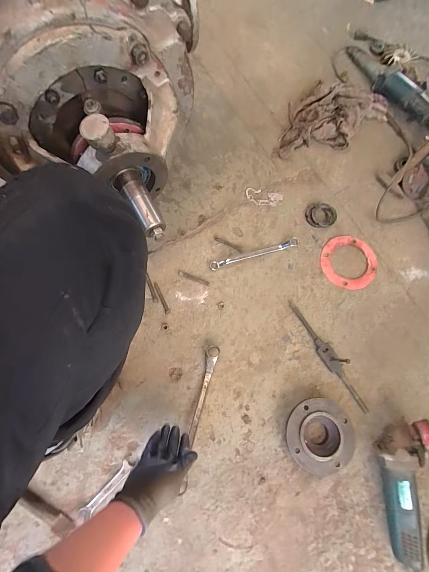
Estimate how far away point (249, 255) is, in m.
0.72
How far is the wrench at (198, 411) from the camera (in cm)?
62.4
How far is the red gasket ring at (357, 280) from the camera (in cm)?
73.6
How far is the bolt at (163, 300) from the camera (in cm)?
69.9
